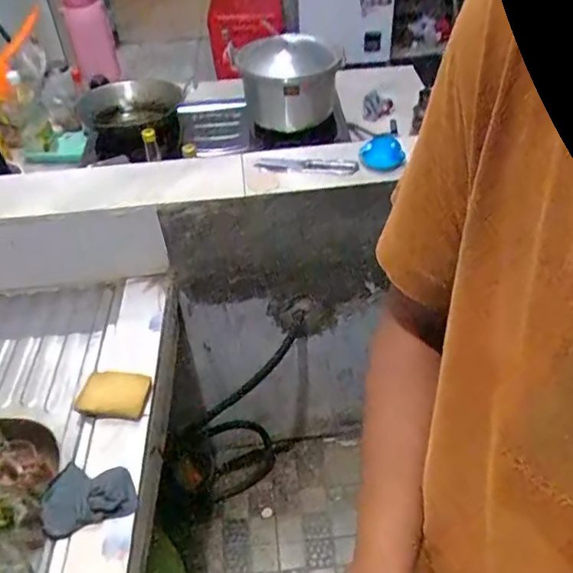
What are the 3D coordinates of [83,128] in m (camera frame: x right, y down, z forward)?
(-0.625, -0.488, 1.734)

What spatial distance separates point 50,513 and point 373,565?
0.519m

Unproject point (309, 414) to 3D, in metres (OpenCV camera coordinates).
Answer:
(0.062, 0.339, 1.494)

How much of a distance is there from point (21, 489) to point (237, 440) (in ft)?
2.425

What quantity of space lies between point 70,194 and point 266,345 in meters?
0.502

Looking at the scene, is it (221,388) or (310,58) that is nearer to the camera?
(221,388)

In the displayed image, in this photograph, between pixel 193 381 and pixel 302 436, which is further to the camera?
pixel 302 436

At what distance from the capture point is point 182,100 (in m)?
1.628

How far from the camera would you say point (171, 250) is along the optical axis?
40.70 inches

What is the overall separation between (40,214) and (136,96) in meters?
0.872

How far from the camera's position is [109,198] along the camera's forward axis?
3.438ft

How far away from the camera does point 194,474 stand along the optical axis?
57.30 inches

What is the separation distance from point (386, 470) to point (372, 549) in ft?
0.190

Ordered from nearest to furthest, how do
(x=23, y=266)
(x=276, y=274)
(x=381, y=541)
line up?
1. (x=381, y=541)
2. (x=23, y=266)
3. (x=276, y=274)

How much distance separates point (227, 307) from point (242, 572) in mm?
653

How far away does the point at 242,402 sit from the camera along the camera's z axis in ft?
4.162

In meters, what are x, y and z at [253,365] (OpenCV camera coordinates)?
(-0.073, 0.173, 1.237)

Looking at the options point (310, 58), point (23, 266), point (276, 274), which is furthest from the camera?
point (310, 58)

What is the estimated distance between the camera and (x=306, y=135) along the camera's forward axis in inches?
58.94

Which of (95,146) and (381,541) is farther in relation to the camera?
(95,146)

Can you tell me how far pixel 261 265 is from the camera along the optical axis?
1.105m

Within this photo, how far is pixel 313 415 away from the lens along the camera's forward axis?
150.9 centimetres

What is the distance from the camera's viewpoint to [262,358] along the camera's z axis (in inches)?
48.59
